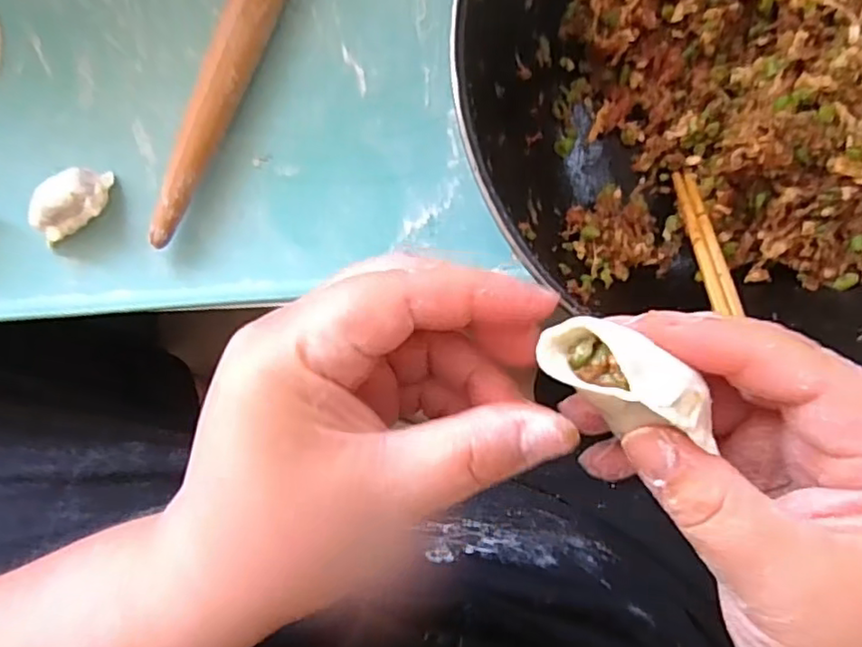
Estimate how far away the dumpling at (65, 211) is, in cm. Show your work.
Edge pixels: (30, 227), (112, 172)
Real size: about 5.3 cm
Size in pixels = sqrt((112 - 30)^2 + (227 - 172)^2) = 99 px
Focal length: about 630 px
Depth = focal length * real size / size in pixels = 630 * 5.3 / 99 = 33.7 cm
